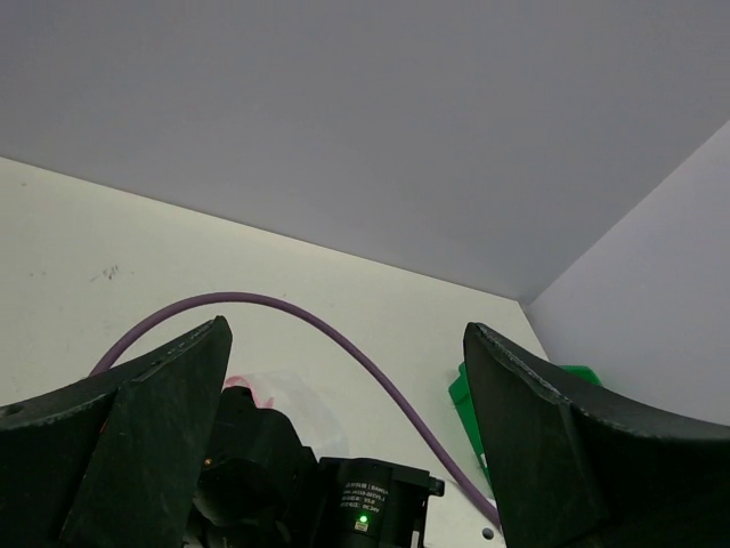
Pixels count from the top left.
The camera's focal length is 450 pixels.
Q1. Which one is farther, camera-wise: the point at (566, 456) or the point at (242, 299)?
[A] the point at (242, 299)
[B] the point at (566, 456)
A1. [A] the point at (242, 299)

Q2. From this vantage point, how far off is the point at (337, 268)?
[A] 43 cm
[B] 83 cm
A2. [B] 83 cm

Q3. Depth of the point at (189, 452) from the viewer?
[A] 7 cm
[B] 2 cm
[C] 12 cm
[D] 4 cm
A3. [C] 12 cm

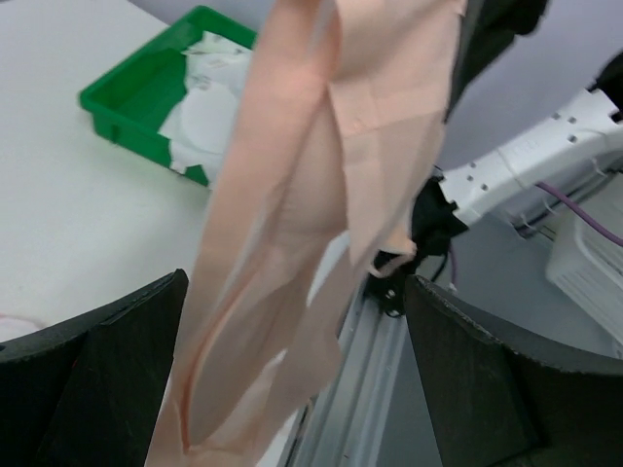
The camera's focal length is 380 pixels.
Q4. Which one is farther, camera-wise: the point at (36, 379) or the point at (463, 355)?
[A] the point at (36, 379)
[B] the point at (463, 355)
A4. [B] the point at (463, 355)

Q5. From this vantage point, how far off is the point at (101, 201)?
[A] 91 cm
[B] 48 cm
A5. [B] 48 cm

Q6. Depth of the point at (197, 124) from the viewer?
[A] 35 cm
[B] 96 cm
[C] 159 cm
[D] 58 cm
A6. [D] 58 cm

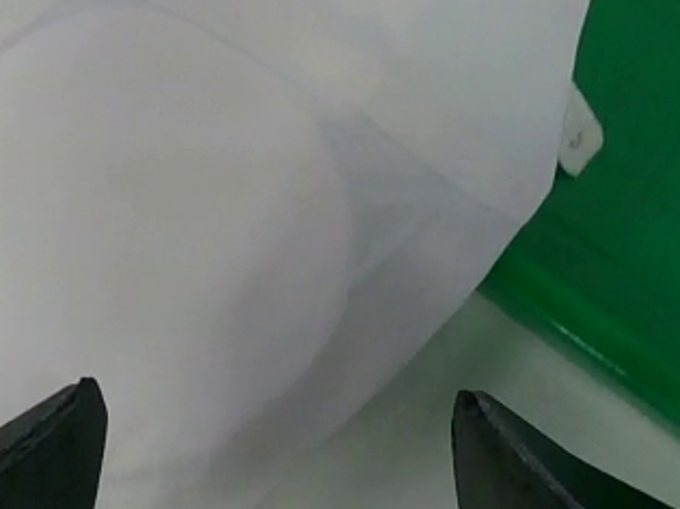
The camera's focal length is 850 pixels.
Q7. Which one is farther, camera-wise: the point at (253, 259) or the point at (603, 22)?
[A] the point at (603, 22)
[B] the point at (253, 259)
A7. [A] the point at (603, 22)

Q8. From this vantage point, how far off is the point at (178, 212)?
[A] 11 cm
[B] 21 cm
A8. [B] 21 cm

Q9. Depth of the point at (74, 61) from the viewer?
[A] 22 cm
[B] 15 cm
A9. [A] 22 cm

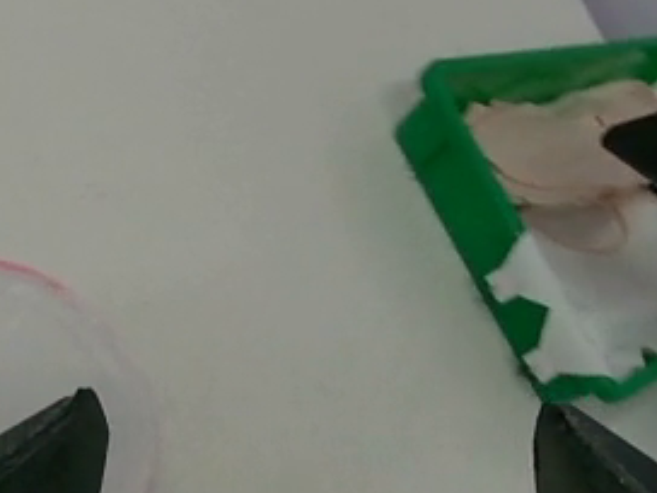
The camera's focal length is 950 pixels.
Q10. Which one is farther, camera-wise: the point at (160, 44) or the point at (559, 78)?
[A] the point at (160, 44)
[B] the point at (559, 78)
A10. [B] the point at (559, 78)

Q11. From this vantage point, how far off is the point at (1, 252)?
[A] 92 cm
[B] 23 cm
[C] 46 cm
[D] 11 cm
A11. [C] 46 cm

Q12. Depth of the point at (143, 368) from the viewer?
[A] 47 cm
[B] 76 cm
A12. [A] 47 cm

